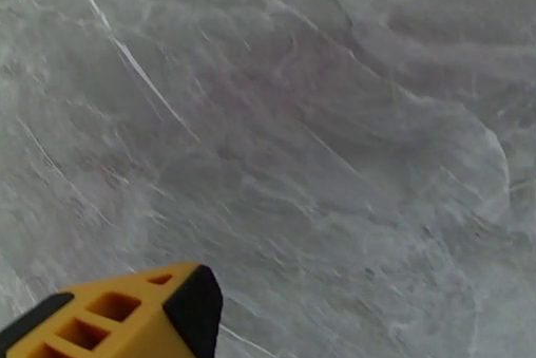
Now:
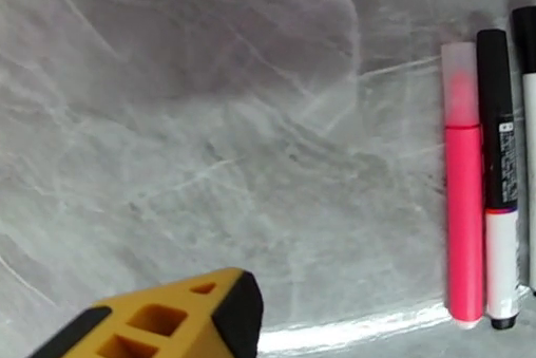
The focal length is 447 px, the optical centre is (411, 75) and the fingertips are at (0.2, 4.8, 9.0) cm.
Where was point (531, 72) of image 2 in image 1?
out of view
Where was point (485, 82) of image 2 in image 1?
out of view
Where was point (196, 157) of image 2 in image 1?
[417, 237]
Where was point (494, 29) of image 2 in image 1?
out of view
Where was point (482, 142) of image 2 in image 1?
out of view
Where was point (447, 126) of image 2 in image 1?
out of view
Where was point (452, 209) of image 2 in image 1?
out of view
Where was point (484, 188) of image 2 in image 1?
out of view
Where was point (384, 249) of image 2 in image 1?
[529, 288]
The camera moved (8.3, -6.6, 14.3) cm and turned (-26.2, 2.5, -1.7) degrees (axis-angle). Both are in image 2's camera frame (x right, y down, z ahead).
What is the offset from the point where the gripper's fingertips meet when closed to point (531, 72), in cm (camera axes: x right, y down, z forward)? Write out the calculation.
Same point in image 1: out of view, so can't triangulate
Depth by eye ≈ 19.8 cm
Right of the camera ≈ 5.5 cm
Down from the camera ≈ -0.2 cm
From the fingertips = (right, down, depth) − fingertips = (5.5, -0.2, 19.8) − (0.2, 4.8, 9.0) = (5.3, -5.0, 10.8) cm
If I closed now, would that point be between the fingertips? no
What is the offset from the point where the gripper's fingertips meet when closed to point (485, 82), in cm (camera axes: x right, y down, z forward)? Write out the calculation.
Same point in image 1: out of view, so can't triangulate
Depth by eye ≈ 19.3 cm
Right of the camera = (x − centre x) × depth ÷ focal length = (485 − 411) × 19.3 ÷ 447 = 3.2 cm
Down from the camera = (y − centre y) × depth ÷ focal length = (82 − 75) × 19.3 ÷ 447 = 0.3 cm
From the fingertips = (right, down, depth) − fingertips = (3.2, 0.3, 19.3) − (0.2, 4.8, 9.0) = (3.0, -4.5, 10.3) cm
If I closed now, would that point be between the fingertips? no
